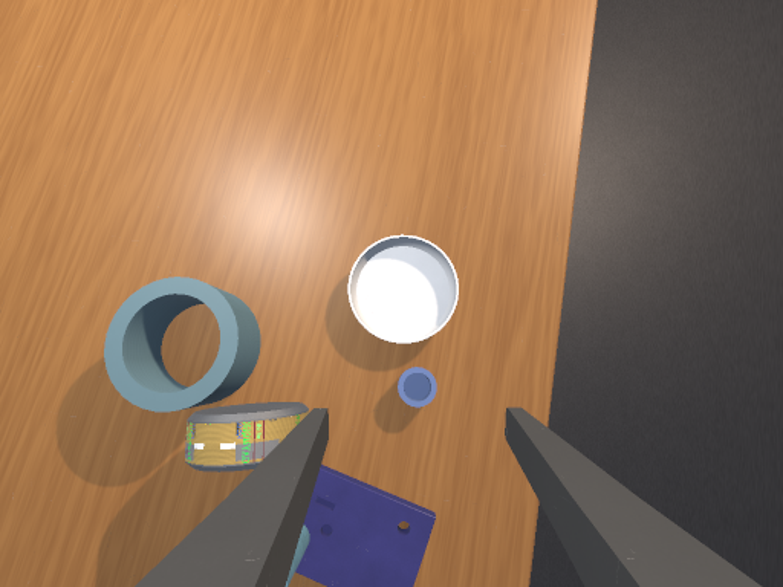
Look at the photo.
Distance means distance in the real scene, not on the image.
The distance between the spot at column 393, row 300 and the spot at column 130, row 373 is 21 centimetres.
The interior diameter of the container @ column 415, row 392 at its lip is 2 centimetres.
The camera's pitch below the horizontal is 79 degrees.
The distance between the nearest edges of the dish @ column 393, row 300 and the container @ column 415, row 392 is 2 centimetres.
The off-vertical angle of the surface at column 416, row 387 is 89 degrees.
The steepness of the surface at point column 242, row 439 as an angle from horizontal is 14 degrees.
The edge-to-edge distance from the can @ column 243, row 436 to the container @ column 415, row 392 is 7 centimetres.
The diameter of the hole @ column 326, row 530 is 1 centimetre.
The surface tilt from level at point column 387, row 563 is 0 degrees.
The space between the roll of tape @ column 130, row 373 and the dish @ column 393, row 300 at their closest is 9 centimetres.
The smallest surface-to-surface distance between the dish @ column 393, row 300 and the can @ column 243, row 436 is 8 centimetres.
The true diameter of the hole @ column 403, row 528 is 1 centimetre.
